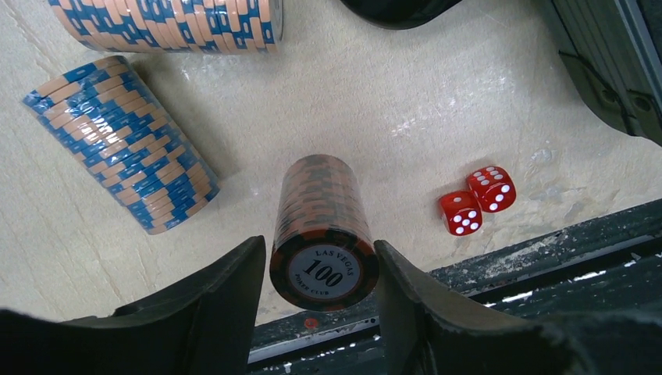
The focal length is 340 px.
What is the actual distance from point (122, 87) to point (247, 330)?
4.02 inches

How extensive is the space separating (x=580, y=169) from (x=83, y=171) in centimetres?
26.2

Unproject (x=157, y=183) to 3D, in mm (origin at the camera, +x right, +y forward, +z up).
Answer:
(-71, 134, 2)

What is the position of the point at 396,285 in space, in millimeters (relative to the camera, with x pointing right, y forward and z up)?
(18, 98, -28)

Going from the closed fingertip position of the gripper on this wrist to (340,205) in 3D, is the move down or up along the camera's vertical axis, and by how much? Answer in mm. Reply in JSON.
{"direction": "up", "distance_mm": 18}

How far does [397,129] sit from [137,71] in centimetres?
12.2

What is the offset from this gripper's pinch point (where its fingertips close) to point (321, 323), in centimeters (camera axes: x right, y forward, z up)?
(-0.3, 9.0, -7.0)

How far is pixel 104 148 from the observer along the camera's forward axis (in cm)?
12.5

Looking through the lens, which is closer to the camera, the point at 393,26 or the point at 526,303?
the point at 393,26

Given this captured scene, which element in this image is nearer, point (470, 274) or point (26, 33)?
point (26, 33)

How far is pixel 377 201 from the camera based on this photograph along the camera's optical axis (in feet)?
0.607

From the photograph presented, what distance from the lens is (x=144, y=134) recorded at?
0.427 ft

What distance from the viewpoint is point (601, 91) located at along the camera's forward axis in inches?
5.24

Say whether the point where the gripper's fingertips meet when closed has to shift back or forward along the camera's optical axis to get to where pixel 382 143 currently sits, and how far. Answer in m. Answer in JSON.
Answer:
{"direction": "forward", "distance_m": 0.021}

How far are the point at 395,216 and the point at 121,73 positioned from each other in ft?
0.473

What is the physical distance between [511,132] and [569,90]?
31 mm

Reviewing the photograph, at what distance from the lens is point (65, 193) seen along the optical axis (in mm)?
177

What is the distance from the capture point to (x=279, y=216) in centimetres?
13.7

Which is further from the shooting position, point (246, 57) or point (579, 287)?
point (579, 287)

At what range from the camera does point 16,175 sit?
17.1 cm

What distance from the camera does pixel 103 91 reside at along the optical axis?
0.121m

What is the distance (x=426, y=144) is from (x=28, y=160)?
20.1cm

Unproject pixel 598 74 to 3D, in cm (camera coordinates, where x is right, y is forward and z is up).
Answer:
(10.2, 12.9, 4.4)

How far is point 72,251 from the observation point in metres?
0.195

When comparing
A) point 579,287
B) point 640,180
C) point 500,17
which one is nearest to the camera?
point 500,17

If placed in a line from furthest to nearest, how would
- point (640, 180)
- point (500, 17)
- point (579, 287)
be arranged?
1. point (579, 287)
2. point (640, 180)
3. point (500, 17)

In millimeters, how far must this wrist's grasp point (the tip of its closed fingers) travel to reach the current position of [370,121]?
64
